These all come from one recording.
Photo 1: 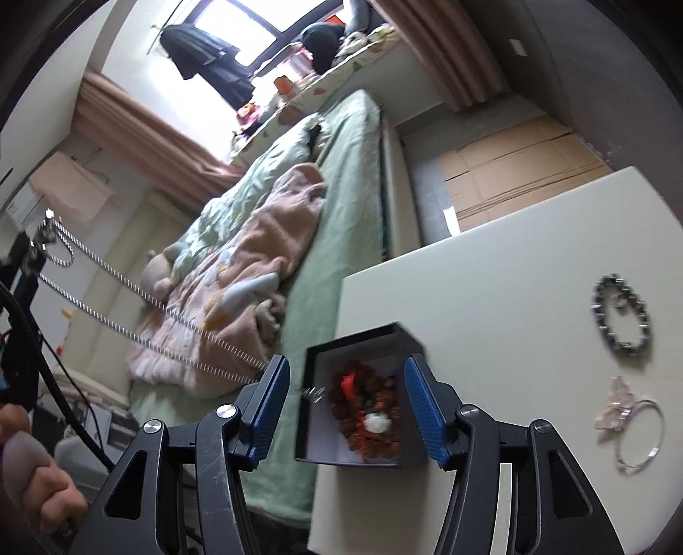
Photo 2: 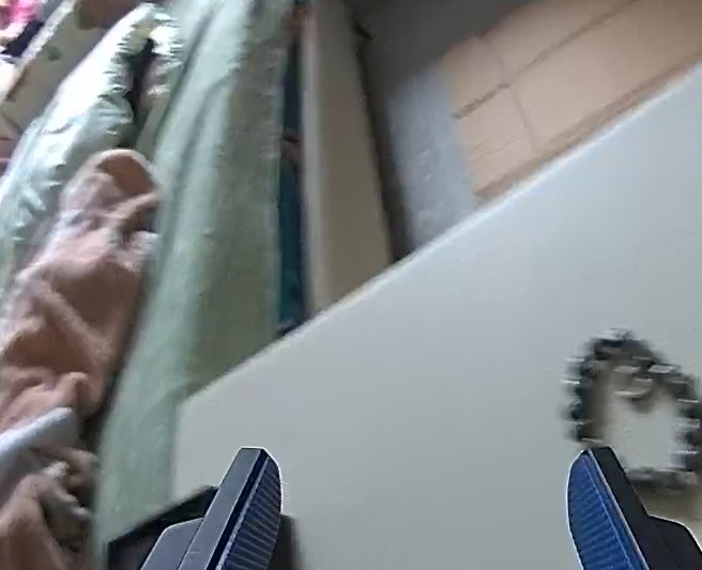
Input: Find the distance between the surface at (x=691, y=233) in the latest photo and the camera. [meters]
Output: 0.259 m.
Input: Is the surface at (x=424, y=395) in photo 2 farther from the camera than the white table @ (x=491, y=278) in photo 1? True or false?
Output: True.
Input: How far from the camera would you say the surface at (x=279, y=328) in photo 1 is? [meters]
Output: 0.407 m.
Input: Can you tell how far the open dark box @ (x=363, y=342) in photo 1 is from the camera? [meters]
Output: 0.234 m.
